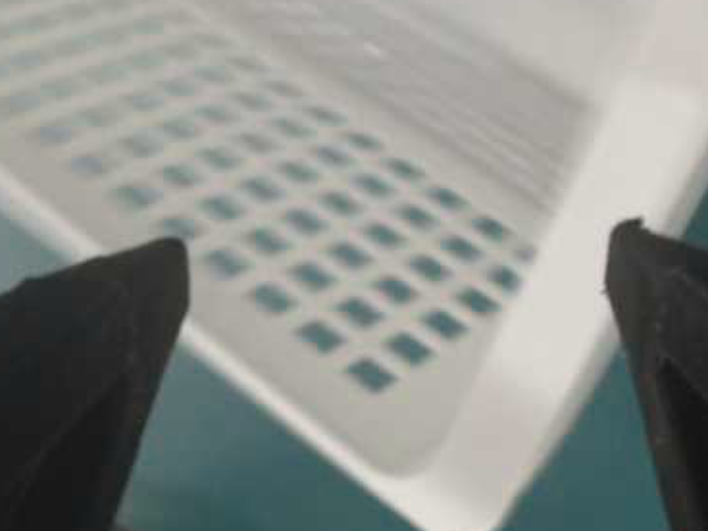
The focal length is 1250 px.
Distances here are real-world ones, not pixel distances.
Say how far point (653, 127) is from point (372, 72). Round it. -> My estimate is 17 cm.
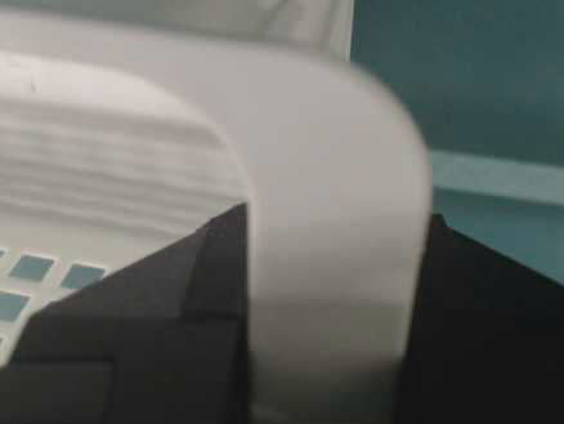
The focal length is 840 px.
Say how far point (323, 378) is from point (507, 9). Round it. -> My estimate is 13 cm.
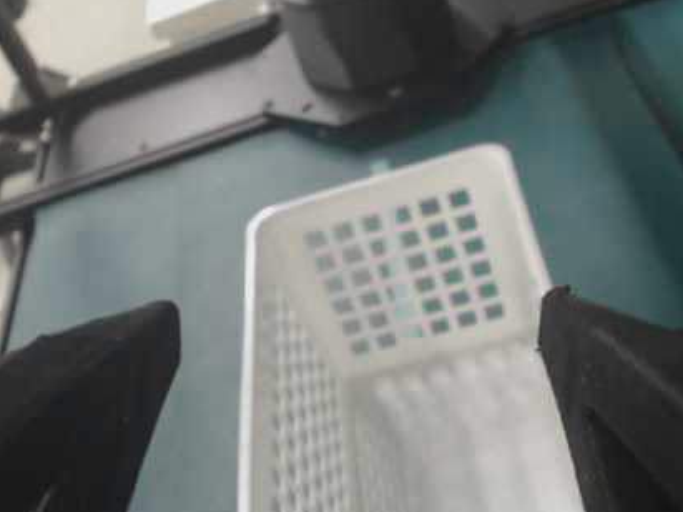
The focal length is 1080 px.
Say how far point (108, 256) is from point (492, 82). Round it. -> My estimate is 30 cm.
